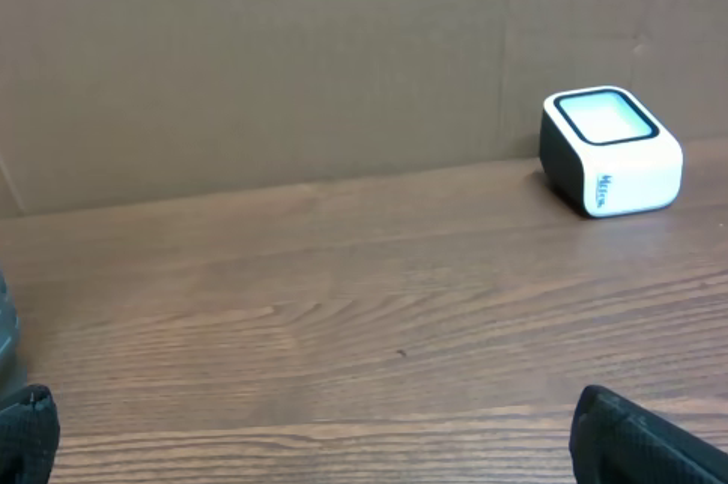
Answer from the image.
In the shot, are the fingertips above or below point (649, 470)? Above.
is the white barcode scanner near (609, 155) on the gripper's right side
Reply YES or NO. YES.
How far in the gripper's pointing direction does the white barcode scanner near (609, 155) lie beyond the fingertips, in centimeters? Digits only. 35.5
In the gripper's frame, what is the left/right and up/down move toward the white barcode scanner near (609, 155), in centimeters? 27.2 right / 5.1 down
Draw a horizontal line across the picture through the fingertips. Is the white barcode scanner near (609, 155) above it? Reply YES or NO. YES.
